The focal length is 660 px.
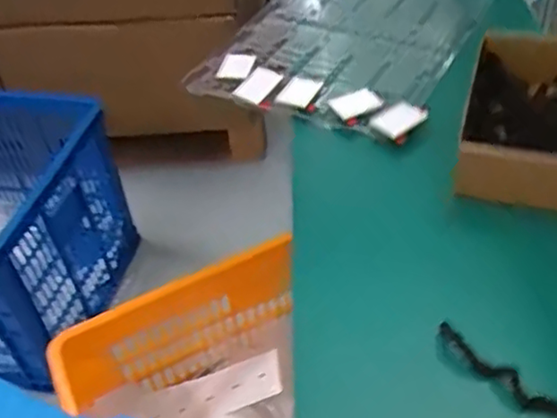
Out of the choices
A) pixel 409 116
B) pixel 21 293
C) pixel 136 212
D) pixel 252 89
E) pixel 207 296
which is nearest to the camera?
pixel 409 116

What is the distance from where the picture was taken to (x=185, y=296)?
0.947 meters

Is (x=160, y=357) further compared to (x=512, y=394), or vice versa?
(x=160, y=357)

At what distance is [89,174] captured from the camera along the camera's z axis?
1337mm

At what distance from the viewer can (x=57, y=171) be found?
3.907 feet

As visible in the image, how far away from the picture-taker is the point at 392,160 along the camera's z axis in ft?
1.964

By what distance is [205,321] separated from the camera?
1008 millimetres

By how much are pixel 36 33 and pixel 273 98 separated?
75.6 centimetres

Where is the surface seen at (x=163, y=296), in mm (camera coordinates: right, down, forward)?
(-160, 122, 926)

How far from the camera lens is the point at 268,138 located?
1.613 metres

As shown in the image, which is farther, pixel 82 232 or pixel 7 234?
pixel 82 232

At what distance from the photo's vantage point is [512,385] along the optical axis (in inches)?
16.84

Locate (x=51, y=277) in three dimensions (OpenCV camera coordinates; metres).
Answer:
(-0.398, 0.122, 1.181)

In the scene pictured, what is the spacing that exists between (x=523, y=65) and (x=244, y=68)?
0.284 meters

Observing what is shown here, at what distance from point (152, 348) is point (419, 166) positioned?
564 millimetres

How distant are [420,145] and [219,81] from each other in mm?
224

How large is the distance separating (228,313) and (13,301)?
1.210 feet

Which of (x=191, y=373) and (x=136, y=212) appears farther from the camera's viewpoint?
(x=136, y=212)

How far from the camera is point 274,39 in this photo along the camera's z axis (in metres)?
0.743

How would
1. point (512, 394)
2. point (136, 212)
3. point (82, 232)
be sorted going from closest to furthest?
1. point (512, 394)
2. point (82, 232)
3. point (136, 212)

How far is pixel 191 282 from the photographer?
0.933 meters

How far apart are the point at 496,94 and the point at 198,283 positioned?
0.492 meters

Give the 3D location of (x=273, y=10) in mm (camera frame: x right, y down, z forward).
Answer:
(-6, -236, 797)
